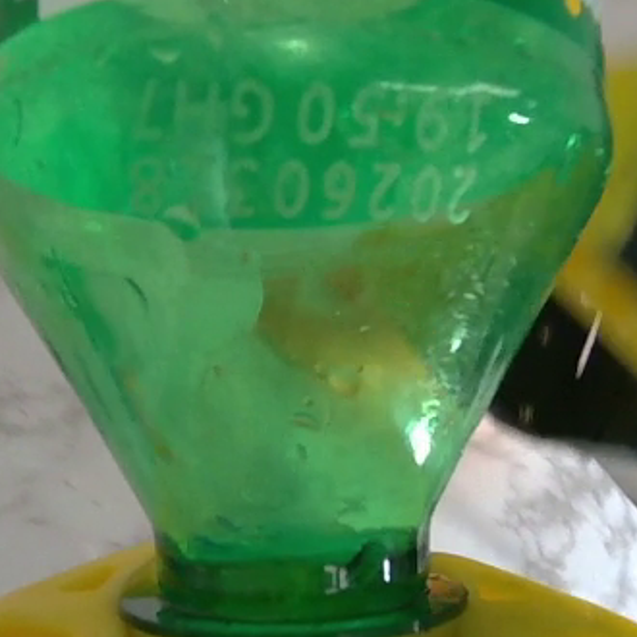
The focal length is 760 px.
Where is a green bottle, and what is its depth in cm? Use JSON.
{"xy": [282, 147], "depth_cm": 6.0}
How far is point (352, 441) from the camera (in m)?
0.067
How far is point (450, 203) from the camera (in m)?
0.063
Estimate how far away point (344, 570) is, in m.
0.069
